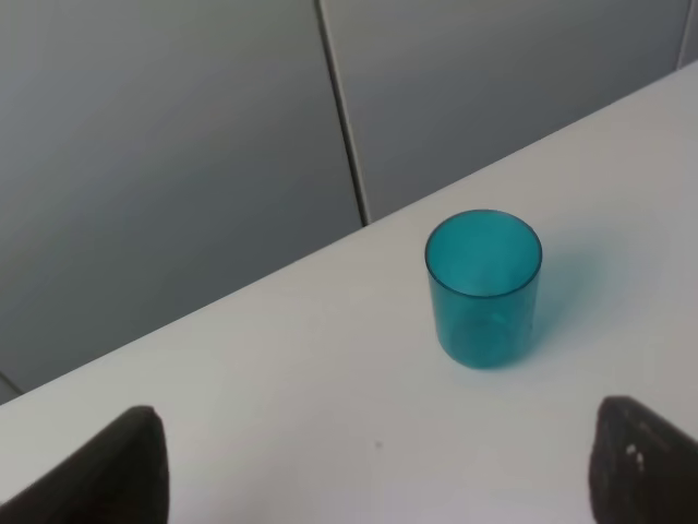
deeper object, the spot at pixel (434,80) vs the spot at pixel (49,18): spot at pixel (434,80)
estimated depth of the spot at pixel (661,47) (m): 0.732
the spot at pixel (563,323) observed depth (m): 0.465
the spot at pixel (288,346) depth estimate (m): 0.486
